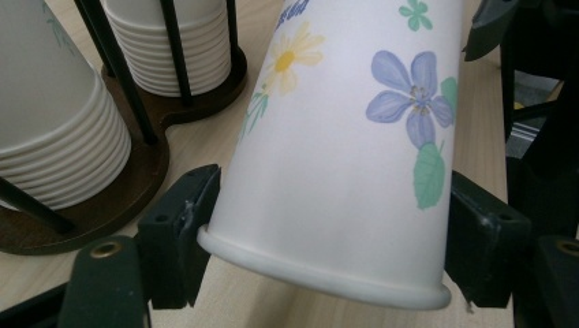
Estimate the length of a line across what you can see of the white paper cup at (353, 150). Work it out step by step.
Physical size ≈ 4.5 cm
Edges: (237, 146), (452, 155)
Size in pixels = √((452 − 237)² + (155 − 146)²) = 215 px
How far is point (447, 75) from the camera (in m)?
0.061
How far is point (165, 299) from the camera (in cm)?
6.8
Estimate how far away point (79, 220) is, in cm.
15.0
